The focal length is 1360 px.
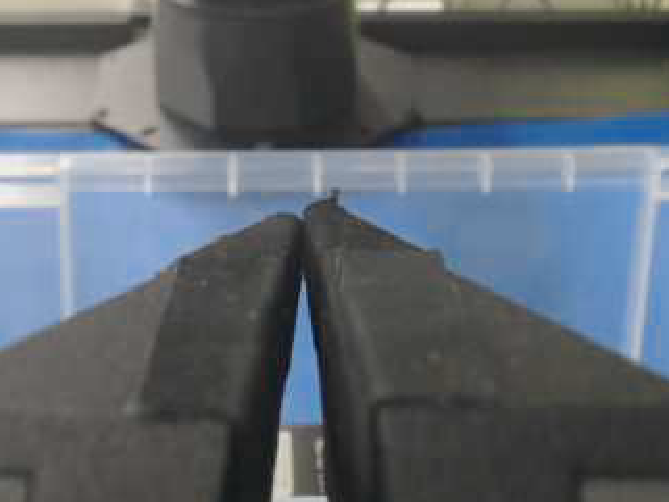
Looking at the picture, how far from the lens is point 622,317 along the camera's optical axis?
524mm

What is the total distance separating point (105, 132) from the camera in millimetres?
822

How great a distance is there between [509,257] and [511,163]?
1.60 inches

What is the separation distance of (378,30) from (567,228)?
0.476 meters

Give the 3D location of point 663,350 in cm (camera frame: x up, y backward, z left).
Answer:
(-3.8, -52.9, -12.6)

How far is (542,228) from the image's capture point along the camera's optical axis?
504 mm

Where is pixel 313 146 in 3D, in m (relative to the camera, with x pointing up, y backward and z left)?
(0.061, -0.790, 0.012)

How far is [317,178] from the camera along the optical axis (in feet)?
1.624

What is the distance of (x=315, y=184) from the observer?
49.5cm

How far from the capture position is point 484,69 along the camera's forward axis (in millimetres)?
921

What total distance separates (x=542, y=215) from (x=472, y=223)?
0.026 metres

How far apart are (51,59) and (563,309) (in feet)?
1.662

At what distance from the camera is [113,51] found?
934 millimetres

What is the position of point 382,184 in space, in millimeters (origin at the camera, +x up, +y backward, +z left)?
(24, -497, -17)

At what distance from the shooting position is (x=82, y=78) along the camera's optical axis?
2.934 ft

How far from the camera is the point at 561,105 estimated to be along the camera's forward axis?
87.8 cm
